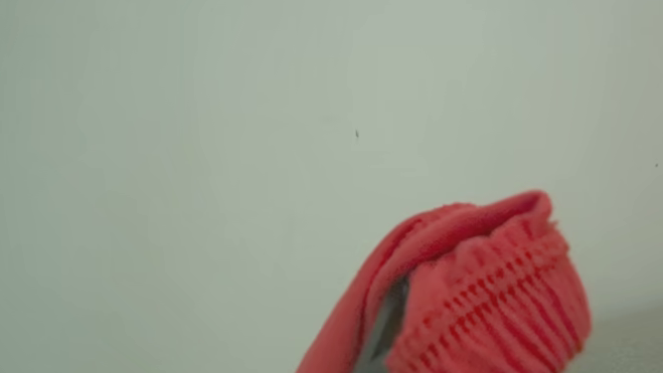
| viewer distance to the spot at pixel x=499, y=131 | 26.5 in |
| the spot at pixel x=219, y=361 range from camera | 23.7 in |
| deeper object, the spot at pixel x=606, y=99 vs the spot at pixel x=224, y=358 | The spot at pixel x=606, y=99 |
| the spot at pixel x=109, y=368 depth (from camera) | 22.3 in |
| the spot at pixel x=146, y=248 camera range | 22.2 in |
| distance camera to the spot at pixel x=305, y=290 | 24.5 in |
